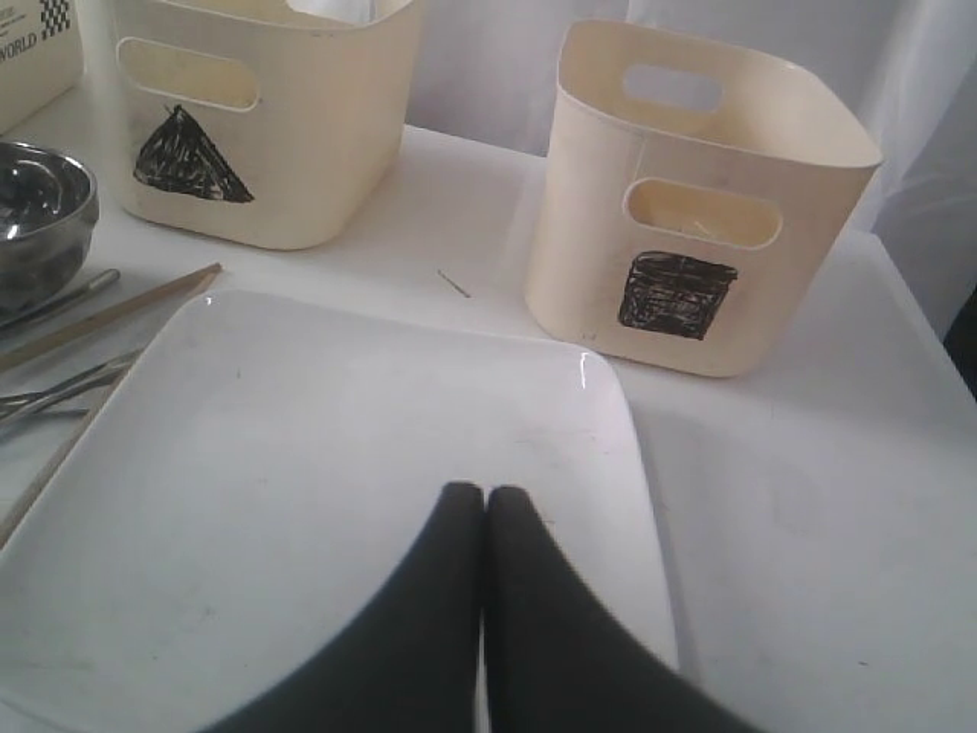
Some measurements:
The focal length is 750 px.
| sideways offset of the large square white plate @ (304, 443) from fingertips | left: 0.068 m |
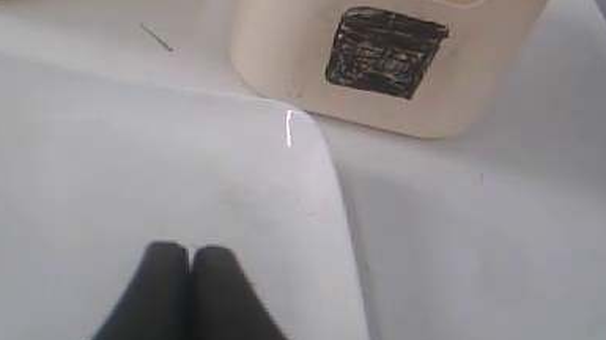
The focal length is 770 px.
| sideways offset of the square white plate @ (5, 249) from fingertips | left: 0.063 m |
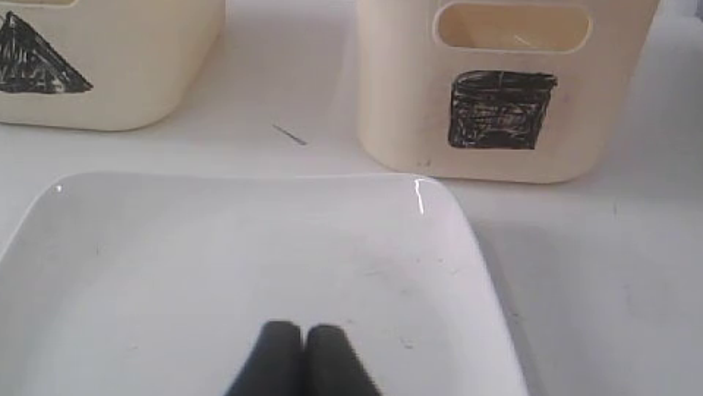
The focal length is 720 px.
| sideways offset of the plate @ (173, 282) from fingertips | left: 0.067 m |
